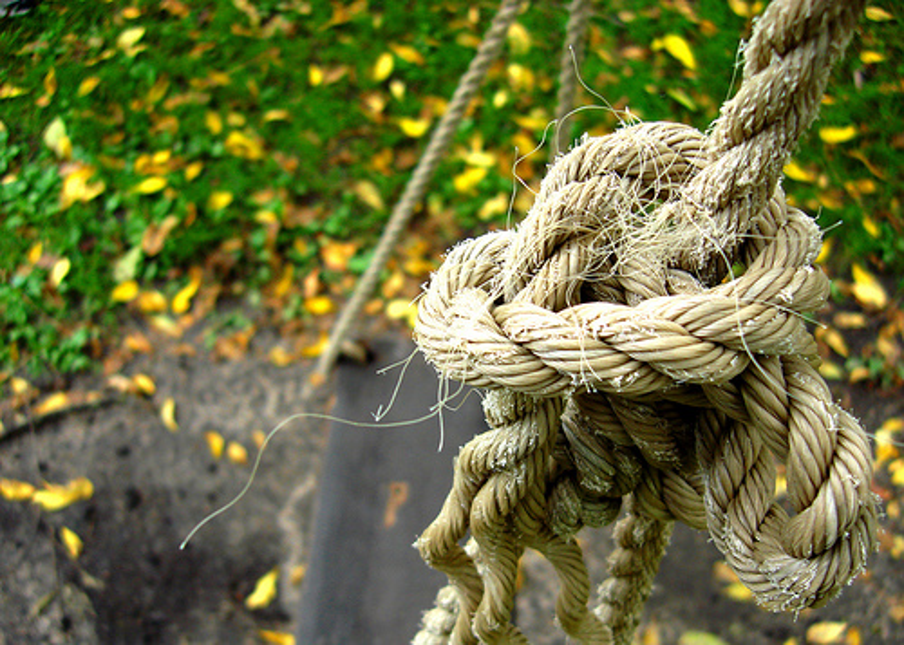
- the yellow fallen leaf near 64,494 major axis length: 2.6 inches
